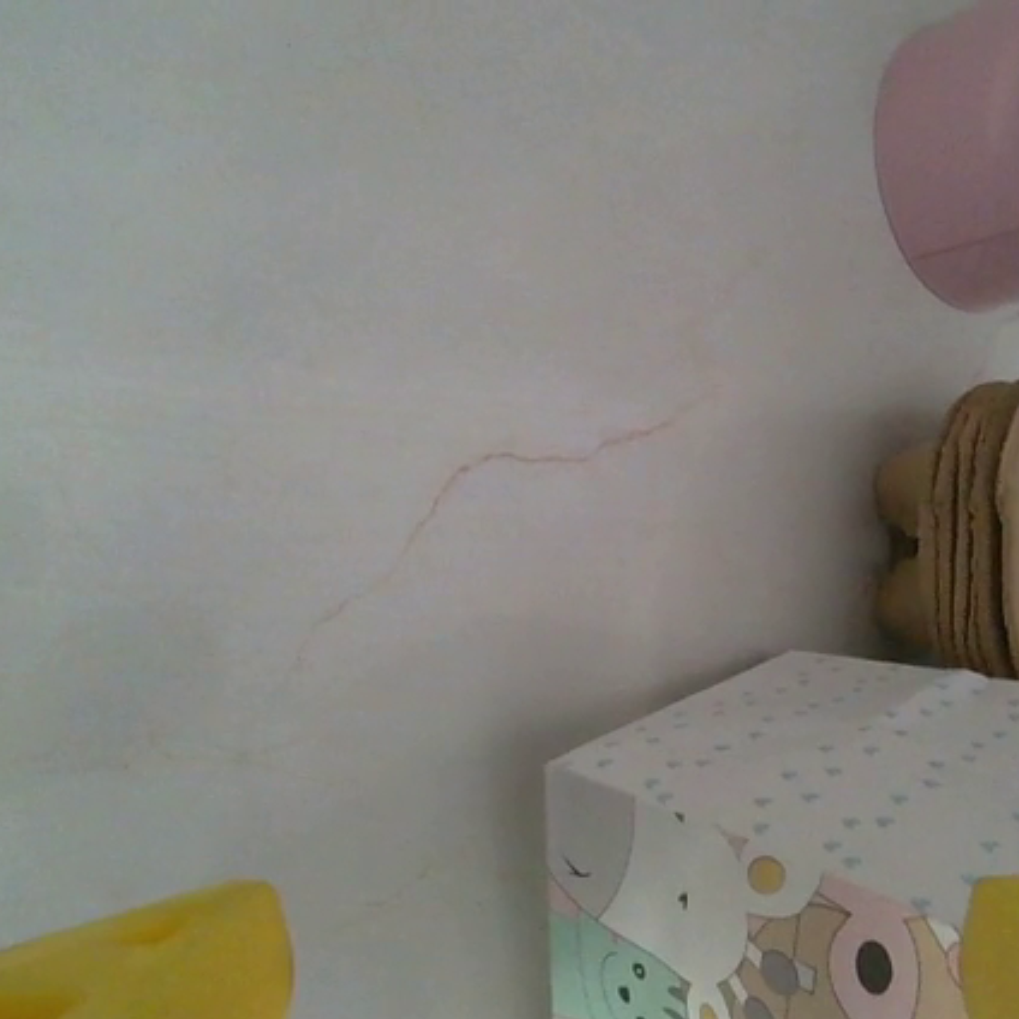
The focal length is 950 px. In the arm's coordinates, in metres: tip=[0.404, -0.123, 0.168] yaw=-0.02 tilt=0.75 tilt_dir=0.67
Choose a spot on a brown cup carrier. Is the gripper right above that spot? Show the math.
Brown cup carrier: at (1017, 462)
Spot straight below the gripper: (246, 734)
Offset right in the image: about 0.194 m
Offset up in the image: about 0.066 m
Image right, in the arm's axes = (cos(yaw), sin(yaw)) = (cos(-0.02), sin(-0.02)) = (1.000, -0.020)
Image up, in the arm's axes = (-sin(yaw), cos(yaw)) = (0.020, 1.000)
Move = offset right * image right + offset up * image up = 0.194 * (1.000, -0.020) + 0.066 * (0.020, 1.000) = (0.195, 0.062) m
Goal = tip + move = (0.404, -0.123) + (0.195, 0.062) = (0.599, -0.061) m
Distance to move = sqrt(0.195^2 + 0.062^2) = 0.205 m
Lined up (within 0.02 m)? 0.205 >= 0.02, so no
